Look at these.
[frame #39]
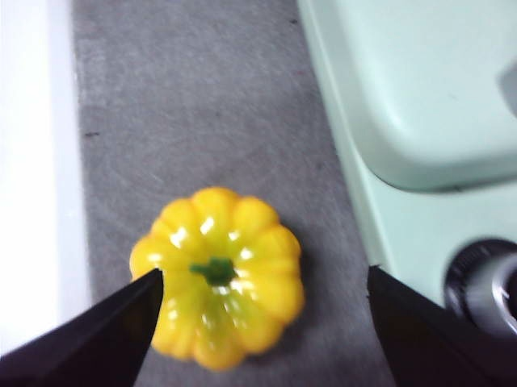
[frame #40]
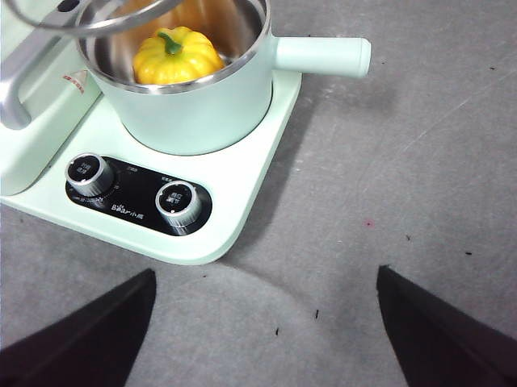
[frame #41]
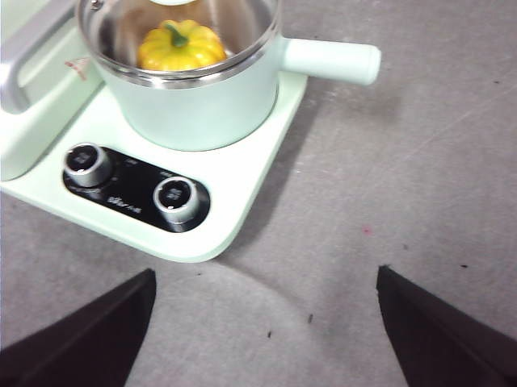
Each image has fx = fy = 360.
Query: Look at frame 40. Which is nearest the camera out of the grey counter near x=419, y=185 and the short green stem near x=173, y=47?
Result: the short green stem
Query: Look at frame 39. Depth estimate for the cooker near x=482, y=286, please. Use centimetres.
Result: 13.9 cm
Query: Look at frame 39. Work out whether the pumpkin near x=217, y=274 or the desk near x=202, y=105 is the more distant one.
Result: the desk
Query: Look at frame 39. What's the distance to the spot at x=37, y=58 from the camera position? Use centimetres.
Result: 24.6 cm
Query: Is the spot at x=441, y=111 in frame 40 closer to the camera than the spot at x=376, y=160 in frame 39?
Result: no
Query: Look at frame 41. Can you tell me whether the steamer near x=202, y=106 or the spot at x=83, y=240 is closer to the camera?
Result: the steamer near x=202, y=106
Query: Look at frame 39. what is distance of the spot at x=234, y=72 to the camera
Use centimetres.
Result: 24.7 cm
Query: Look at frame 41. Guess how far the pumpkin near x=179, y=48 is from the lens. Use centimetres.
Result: 31.8 cm
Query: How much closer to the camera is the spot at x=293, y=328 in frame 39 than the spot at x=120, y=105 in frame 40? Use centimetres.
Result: 9.7 cm
